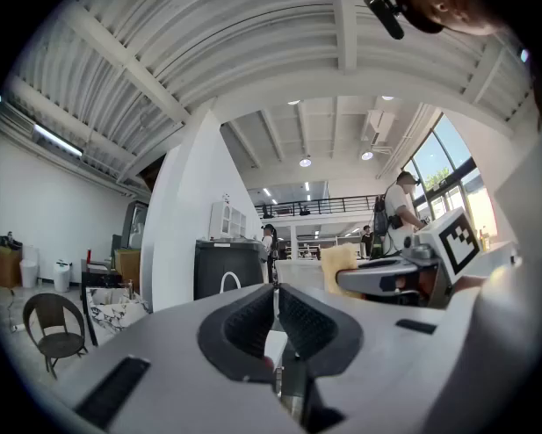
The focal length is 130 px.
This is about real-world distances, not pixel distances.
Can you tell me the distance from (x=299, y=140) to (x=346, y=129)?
2208 millimetres

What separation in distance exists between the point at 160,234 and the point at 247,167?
7.242 meters

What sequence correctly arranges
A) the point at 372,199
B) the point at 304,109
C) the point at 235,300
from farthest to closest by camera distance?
the point at 372,199
the point at 304,109
the point at 235,300

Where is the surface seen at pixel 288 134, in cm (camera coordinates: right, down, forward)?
(81.6, -386.1, 556.7)

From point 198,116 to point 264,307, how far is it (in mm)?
1809

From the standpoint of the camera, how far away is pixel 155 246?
0.802 m

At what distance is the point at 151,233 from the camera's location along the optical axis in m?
1.417

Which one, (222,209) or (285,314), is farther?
(222,209)

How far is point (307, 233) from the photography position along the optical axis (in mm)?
6525

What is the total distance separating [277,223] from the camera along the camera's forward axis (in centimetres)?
653.3

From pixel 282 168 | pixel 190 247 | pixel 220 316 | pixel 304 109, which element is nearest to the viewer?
pixel 220 316

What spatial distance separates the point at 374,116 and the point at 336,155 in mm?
2876

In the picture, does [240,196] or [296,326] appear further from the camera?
[240,196]

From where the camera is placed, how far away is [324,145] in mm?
5710

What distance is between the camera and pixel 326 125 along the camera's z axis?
4697 mm

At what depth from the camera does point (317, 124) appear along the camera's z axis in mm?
4734

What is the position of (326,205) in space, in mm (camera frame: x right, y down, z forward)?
(2676, -573, 6082)

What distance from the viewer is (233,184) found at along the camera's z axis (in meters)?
3.301

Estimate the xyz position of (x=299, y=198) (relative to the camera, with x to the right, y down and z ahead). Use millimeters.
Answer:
(1569, -1025, 7000)

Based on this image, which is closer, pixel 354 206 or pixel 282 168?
pixel 354 206

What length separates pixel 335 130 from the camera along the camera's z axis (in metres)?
4.658

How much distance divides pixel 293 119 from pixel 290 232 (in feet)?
17.012

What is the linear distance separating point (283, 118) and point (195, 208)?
5639mm
